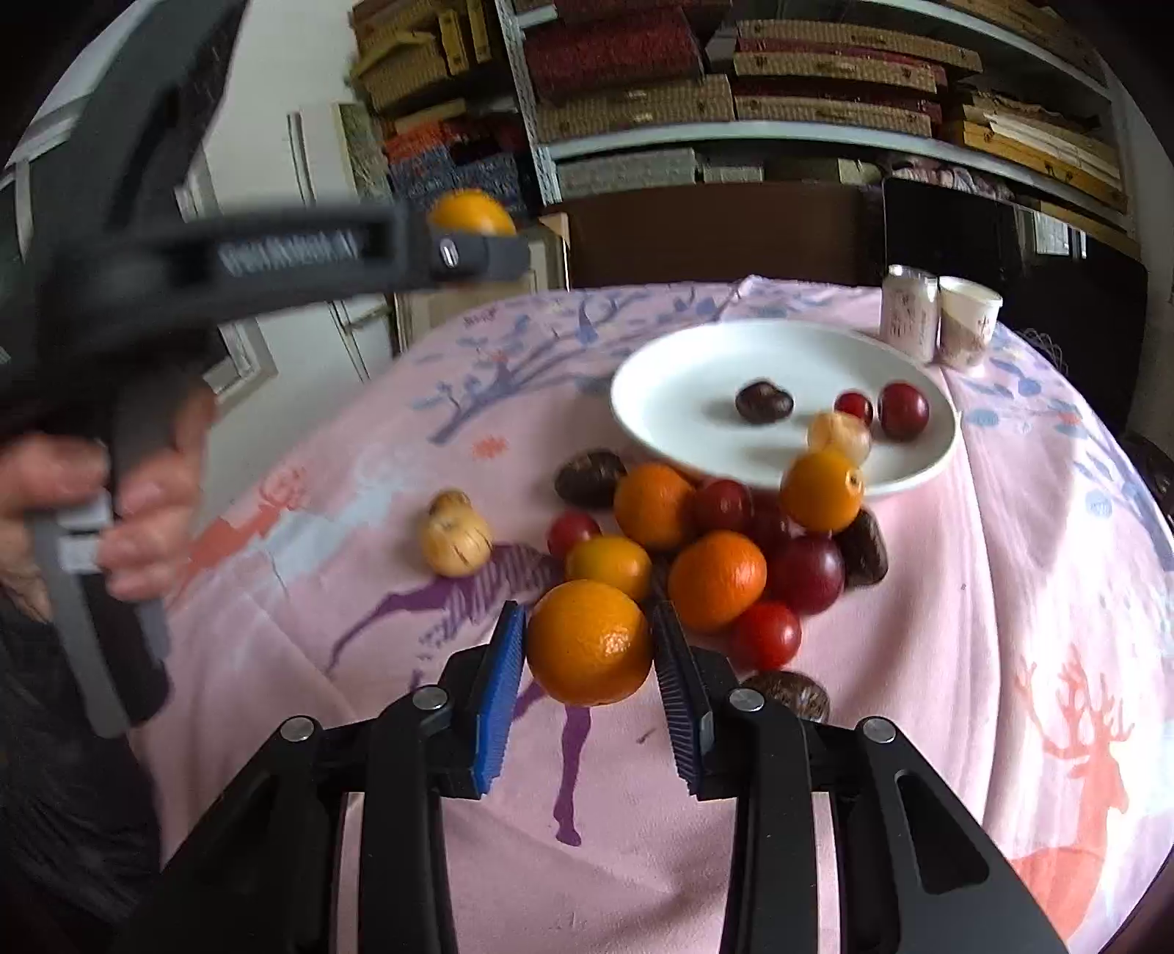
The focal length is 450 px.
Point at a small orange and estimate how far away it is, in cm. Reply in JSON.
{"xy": [715, 577], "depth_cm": 17.5}
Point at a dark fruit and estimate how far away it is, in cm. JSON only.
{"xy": [902, 405], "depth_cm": 24.4}
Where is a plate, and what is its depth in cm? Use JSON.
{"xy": [674, 392], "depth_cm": 34.7}
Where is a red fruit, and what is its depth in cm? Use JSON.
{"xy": [805, 574], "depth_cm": 17.6}
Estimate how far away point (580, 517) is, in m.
0.238
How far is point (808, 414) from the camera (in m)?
0.303
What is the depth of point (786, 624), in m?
0.167
